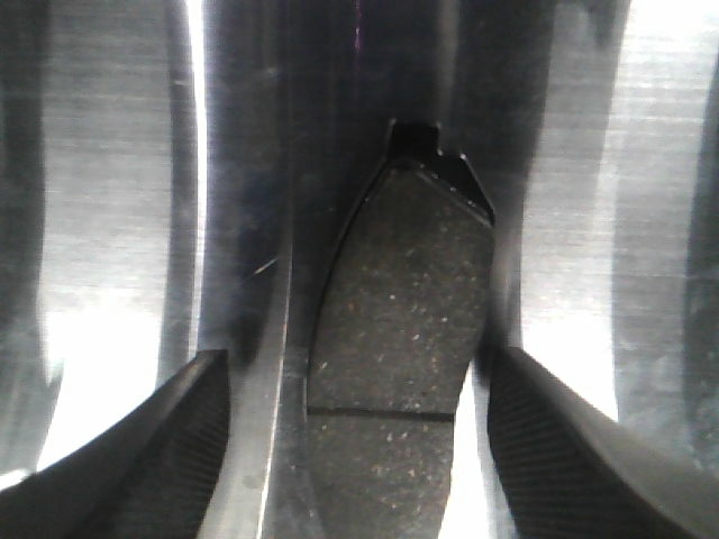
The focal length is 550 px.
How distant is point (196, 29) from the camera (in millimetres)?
111

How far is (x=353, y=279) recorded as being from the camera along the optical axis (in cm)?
11.2

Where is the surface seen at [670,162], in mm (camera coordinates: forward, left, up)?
(115, -64, 18)

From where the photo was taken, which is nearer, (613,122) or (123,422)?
(123,422)

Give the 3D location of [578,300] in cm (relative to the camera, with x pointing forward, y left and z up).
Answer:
(12.7, -5.0, -1.1)

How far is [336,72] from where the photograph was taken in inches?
4.41

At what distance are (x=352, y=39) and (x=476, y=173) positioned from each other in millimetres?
37

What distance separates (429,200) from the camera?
107 millimetres

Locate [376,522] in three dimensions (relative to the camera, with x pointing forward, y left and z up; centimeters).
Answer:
(12.8, -0.4, -6.2)

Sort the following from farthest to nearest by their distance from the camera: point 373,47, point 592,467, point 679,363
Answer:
point 679,363 > point 373,47 > point 592,467

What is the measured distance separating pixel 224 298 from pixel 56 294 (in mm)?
40

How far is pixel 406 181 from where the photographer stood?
0.107m

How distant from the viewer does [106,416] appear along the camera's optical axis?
0.142m

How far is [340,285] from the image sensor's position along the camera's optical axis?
0.113 m

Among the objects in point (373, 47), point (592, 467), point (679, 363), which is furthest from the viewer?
point (679, 363)

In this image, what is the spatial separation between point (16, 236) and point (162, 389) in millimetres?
59

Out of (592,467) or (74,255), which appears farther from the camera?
(74,255)

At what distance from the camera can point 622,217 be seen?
12.0 cm

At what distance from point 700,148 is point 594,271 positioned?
0.106ft

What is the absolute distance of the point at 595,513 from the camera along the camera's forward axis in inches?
2.86

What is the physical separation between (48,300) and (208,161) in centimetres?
5.3

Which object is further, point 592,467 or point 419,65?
point 419,65

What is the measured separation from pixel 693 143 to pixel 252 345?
0.106 m
